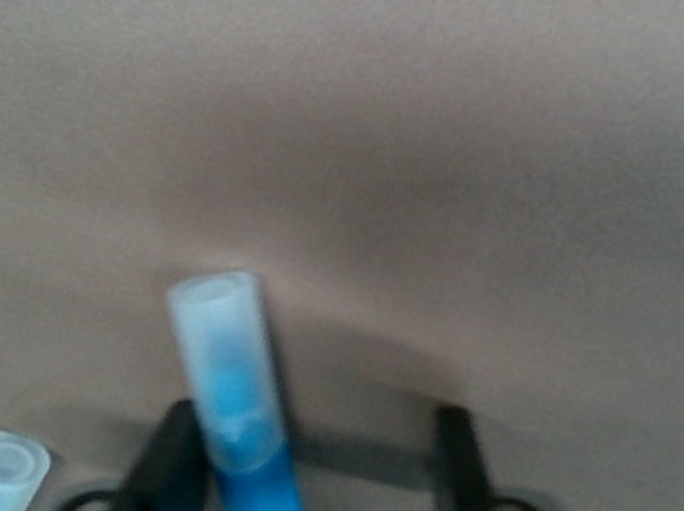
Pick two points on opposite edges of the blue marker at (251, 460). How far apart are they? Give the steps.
Physical size ≈ 1.5 cm
Endpoints: (213, 469), (290, 452)
Apparent size = sqrt((290 - 213)^2 + (469 - 452)^2) = 79 px
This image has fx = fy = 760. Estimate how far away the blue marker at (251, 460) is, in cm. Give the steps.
Depth = focal length * physical size / apparent size = 760 * 1.5 / 79 = 14.4 cm
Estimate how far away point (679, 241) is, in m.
0.144
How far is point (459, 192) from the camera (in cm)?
14.2
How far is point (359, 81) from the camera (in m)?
0.136
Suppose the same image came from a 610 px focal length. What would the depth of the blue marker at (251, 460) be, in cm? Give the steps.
Depth = focal length * physical size / apparent size = 610 * 1.5 / 79 = 11.6 cm
